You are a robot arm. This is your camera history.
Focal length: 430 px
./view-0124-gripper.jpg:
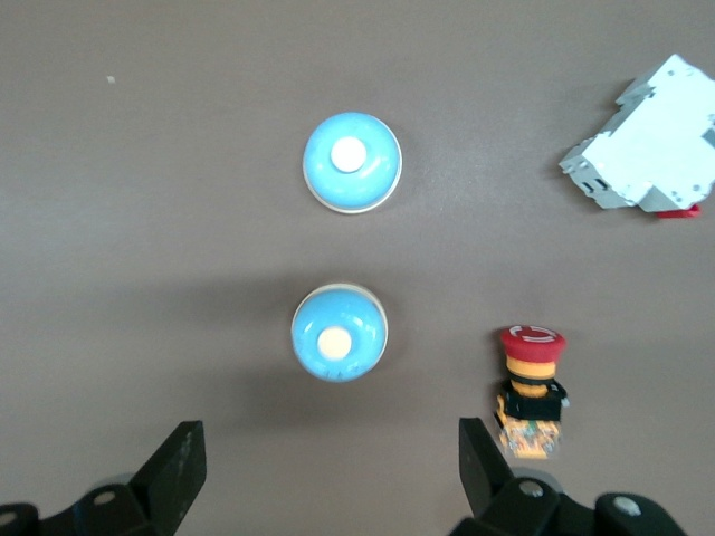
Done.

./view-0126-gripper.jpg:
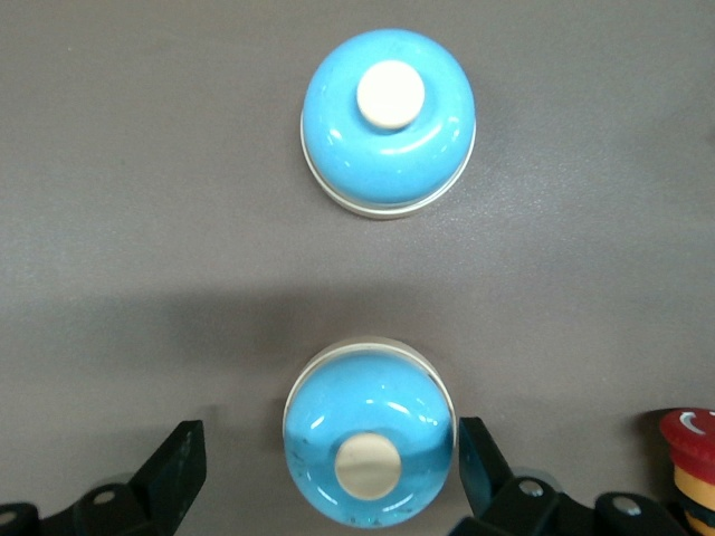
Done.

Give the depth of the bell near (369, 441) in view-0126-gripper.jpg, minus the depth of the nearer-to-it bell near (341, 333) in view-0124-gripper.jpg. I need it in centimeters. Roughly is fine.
-13
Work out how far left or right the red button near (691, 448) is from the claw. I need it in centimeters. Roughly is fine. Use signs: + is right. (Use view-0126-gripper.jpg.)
12
